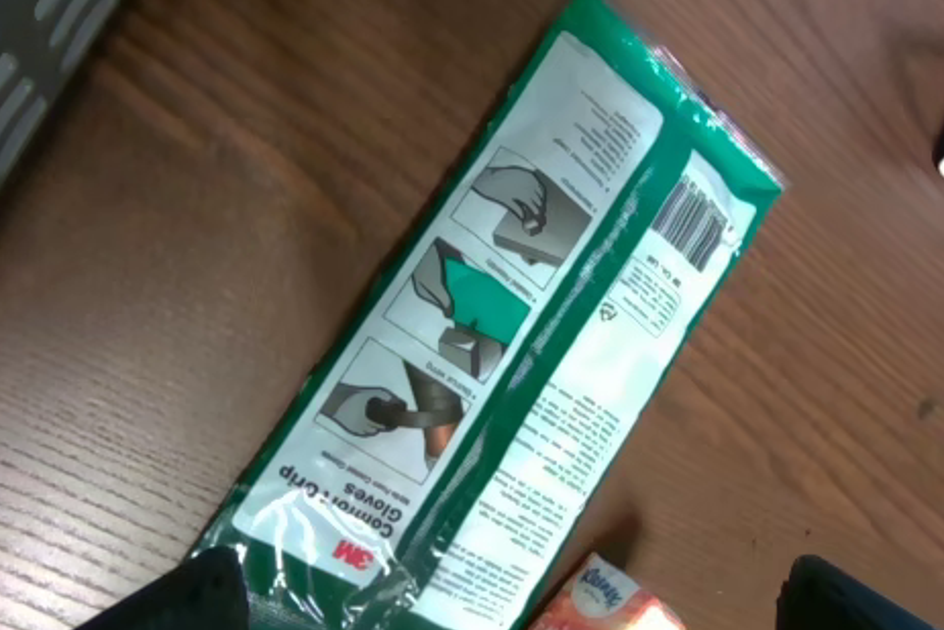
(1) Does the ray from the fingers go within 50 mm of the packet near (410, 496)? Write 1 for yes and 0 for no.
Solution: 0
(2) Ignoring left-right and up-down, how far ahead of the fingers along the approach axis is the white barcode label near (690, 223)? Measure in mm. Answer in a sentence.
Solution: The forward offset of the white barcode label near (690, 223) from the gripper's fingertips along the approach axis is 232 mm.
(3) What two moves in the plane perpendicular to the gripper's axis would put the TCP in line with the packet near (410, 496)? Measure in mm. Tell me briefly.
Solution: Go 42 mm left and 96 mm down.
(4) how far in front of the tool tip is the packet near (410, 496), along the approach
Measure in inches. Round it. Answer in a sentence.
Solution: Along the tool axis, the packet near (410, 496) sits beyond the tool tip by 6 in.
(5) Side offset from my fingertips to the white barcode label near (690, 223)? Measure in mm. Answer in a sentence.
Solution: Lining my fingers up with the white barcode label near (690, 223) takes a sideways move of 80 mm right.
